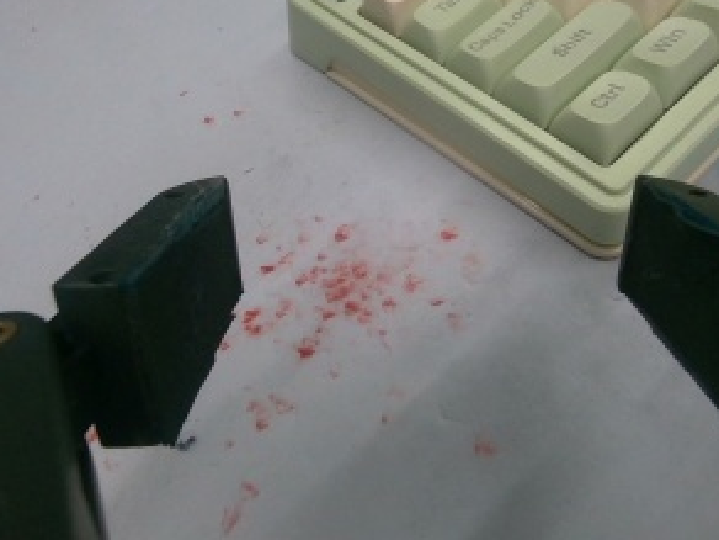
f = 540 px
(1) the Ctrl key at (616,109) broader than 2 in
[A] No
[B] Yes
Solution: A
